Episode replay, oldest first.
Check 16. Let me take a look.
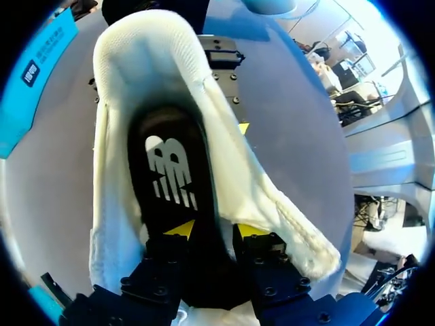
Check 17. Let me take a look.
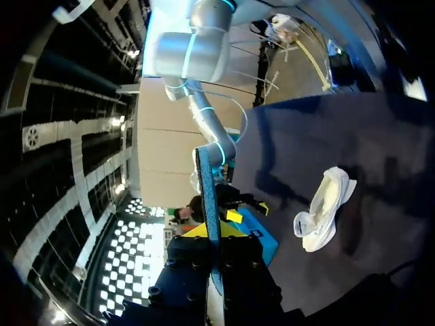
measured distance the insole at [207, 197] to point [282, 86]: 206.4 cm
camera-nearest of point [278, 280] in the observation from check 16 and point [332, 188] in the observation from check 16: Point [278, 280] in the observation from check 16
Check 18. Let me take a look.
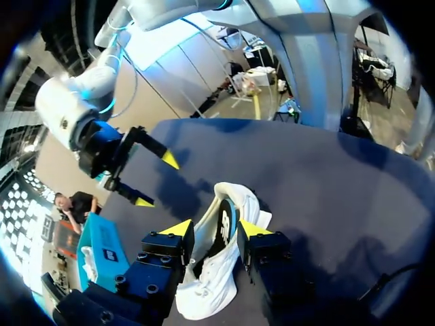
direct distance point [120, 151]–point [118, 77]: 188.3 cm
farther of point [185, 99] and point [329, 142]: Point [185, 99]
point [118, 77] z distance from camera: 125.8 cm
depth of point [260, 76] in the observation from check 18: 177.0 cm
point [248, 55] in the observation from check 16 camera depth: 18.2 cm
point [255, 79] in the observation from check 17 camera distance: 202.2 cm
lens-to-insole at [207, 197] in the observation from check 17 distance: 8.7 cm
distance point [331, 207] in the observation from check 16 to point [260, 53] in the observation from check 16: 29.9 cm
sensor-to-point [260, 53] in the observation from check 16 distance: 19.0 cm
